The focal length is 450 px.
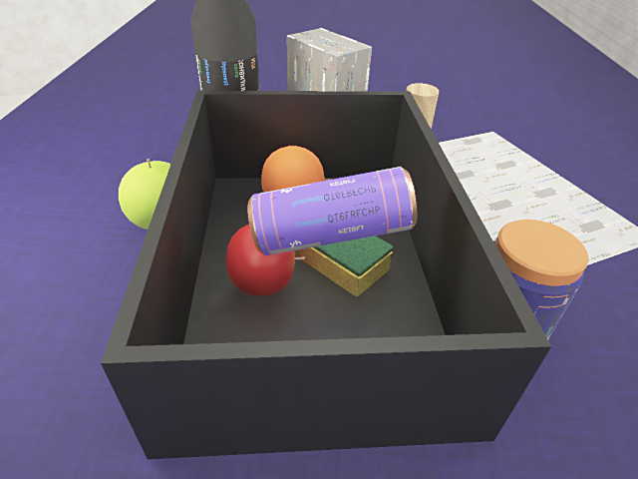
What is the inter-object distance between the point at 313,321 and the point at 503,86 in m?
0.72

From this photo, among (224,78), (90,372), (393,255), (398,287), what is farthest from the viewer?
(224,78)

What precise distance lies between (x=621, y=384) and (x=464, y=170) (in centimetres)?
34.8

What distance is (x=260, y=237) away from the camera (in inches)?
14.11

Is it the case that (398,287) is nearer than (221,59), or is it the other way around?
(398,287)

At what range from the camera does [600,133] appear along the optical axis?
0.75 metres

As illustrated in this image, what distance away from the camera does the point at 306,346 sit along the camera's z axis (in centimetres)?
26.0

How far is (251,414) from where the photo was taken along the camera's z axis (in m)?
0.29

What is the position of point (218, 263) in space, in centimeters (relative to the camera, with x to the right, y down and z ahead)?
(-10.7, 2.6, 47.8)

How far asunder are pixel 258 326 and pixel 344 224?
0.14 metres

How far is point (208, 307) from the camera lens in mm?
432

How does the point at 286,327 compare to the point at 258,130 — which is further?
the point at 258,130

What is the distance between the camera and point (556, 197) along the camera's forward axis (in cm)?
60.2

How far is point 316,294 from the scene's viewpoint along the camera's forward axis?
1.473ft

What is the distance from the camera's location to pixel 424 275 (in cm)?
47.5

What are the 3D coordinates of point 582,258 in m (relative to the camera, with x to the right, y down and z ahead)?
(0.212, 0.016, 0.360)

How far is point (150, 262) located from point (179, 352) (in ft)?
0.27
